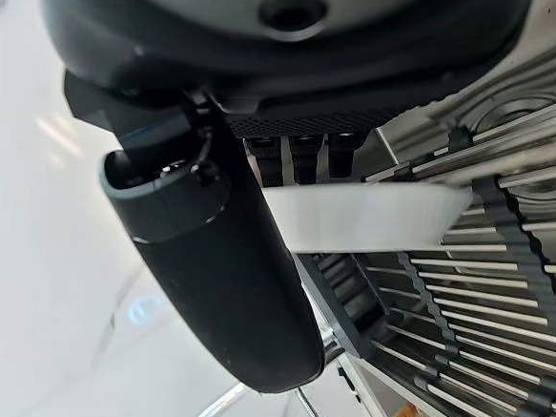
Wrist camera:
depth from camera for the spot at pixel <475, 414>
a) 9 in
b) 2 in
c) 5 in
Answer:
a
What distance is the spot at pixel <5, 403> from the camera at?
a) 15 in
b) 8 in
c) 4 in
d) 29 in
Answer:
a
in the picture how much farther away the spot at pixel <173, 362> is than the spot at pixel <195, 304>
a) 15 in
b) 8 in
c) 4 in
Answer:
a
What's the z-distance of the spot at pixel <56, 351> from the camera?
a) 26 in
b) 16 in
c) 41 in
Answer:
b
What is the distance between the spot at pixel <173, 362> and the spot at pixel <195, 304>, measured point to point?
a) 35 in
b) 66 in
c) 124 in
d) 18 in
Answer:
d
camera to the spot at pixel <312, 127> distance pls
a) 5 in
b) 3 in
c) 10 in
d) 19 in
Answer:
b
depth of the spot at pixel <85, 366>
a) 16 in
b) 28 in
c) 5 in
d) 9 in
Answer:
a
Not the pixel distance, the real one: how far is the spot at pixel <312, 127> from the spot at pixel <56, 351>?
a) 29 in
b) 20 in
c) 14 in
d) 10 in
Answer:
b
